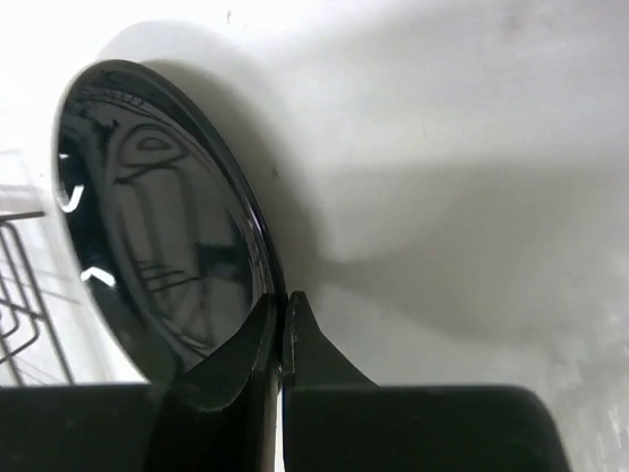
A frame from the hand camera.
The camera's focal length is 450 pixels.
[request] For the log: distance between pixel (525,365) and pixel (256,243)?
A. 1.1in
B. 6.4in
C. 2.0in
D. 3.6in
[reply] D. 3.6in
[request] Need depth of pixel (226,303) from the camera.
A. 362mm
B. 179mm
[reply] B. 179mm
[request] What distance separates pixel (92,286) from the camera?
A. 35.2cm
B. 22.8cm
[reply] B. 22.8cm
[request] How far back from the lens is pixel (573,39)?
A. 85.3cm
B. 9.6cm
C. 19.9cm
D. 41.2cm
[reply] B. 9.6cm
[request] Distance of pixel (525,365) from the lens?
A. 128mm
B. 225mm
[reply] A. 128mm
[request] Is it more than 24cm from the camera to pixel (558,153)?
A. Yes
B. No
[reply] B. No
